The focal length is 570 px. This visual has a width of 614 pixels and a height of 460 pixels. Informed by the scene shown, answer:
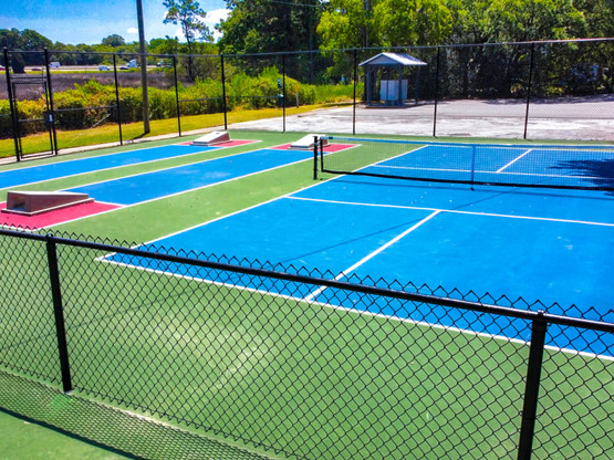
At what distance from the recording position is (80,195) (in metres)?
12.4

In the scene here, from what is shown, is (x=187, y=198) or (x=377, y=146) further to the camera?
(x=377, y=146)

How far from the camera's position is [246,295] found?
7216 millimetres

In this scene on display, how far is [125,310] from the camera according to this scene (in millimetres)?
6855

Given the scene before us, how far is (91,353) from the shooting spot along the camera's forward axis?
5781 mm

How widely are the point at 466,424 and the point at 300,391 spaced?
4.69 ft

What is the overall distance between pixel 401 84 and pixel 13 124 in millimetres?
28260

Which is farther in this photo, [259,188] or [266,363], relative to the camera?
[259,188]

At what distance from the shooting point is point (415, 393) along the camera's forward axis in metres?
5.04

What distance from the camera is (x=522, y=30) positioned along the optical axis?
134ft

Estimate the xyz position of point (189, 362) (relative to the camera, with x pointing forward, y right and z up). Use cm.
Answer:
(557, -115, -130)

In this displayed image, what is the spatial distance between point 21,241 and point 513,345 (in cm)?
797

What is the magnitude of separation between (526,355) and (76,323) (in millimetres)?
4885

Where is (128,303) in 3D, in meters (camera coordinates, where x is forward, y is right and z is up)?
(7.05, -2.22, -0.92)

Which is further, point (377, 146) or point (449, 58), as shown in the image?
point (449, 58)

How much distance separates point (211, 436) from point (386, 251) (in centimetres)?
517

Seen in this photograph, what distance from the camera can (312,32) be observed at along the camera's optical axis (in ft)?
200

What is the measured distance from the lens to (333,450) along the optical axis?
4226 mm

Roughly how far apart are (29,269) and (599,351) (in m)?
7.39

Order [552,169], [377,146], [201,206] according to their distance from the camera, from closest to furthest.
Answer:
[201,206] < [552,169] < [377,146]

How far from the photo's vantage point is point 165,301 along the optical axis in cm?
708

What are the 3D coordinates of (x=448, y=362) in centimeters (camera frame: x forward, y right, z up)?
(561, 139, -130)

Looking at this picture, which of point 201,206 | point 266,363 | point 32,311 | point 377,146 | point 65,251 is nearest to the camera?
point 266,363
